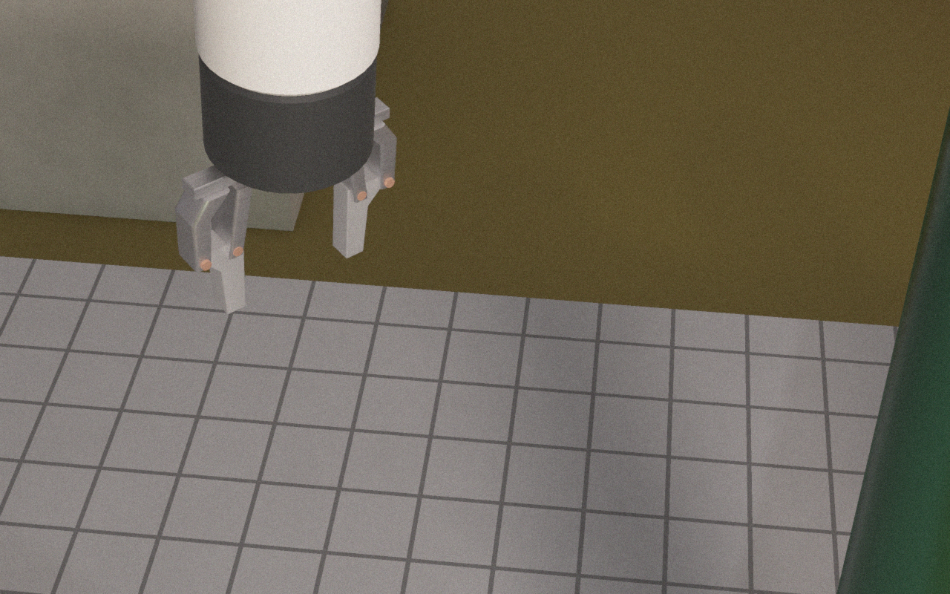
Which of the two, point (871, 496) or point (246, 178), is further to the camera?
point (246, 178)

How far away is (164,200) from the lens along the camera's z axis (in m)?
2.027

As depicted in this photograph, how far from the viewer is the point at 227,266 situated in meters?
0.692

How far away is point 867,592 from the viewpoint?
0.414 metres

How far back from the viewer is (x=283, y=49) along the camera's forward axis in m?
0.605

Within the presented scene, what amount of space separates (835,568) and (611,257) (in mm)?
1184

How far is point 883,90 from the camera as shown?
227.2 cm

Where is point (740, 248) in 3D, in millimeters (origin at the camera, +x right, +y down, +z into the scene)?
(320, -59, 2025)

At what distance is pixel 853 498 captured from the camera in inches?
34.48

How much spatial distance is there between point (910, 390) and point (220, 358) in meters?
0.629

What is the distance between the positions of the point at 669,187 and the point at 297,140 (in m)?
1.510

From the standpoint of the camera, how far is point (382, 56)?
7.636ft

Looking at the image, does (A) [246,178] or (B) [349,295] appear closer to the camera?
(A) [246,178]

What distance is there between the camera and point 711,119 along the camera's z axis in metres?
2.220

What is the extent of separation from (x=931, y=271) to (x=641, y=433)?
565mm

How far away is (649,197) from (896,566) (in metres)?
1.713

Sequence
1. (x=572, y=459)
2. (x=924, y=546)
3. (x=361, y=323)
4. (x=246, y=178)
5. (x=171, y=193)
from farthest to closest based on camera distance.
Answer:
(x=171, y=193)
(x=361, y=323)
(x=572, y=459)
(x=246, y=178)
(x=924, y=546)

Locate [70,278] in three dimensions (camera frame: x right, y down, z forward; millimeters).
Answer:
(-242, -11, 1001)

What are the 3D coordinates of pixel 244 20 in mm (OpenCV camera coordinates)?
(-82, -99, 599)

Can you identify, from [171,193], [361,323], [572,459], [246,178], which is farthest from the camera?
[171,193]

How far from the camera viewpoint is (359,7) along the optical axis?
0.609m

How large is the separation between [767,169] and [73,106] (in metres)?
0.863
